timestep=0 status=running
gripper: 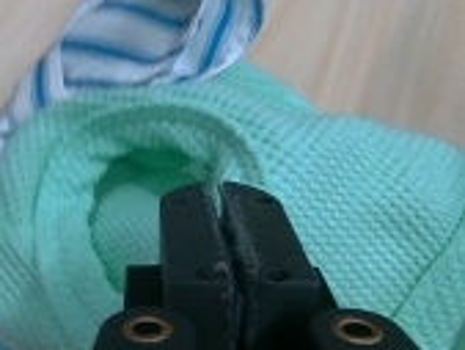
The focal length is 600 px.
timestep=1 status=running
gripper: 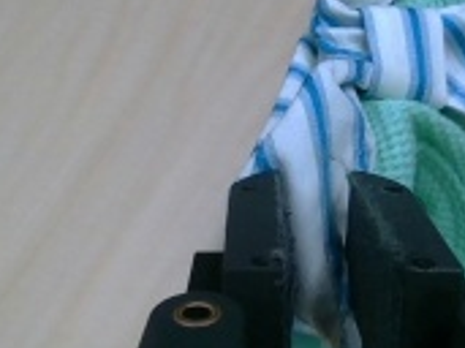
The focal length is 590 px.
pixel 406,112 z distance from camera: 125 mm
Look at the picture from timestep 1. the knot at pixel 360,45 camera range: 135 mm
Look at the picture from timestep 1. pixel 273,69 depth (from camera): 269 mm
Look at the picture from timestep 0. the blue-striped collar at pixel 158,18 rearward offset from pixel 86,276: 54 mm
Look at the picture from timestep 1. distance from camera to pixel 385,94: 127 mm
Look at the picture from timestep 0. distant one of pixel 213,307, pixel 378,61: pixel 378,61
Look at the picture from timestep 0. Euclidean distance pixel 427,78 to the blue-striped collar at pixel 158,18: 114 mm
